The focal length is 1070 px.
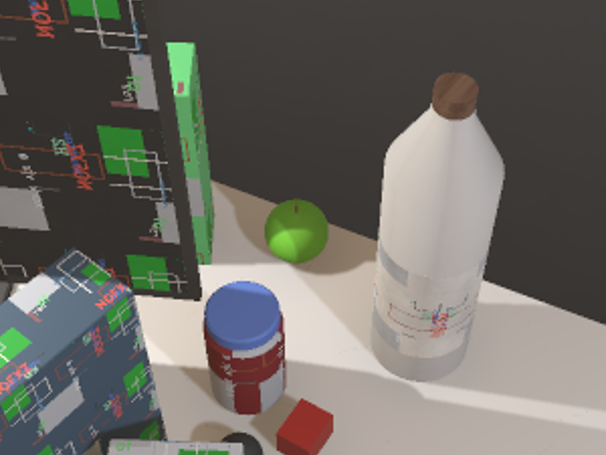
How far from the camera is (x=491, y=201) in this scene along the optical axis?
767 mm

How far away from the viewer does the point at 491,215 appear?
0.785 m

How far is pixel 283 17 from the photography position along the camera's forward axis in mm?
1272

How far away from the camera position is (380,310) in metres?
0.892

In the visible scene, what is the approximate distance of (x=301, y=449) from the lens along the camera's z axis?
86.7cm
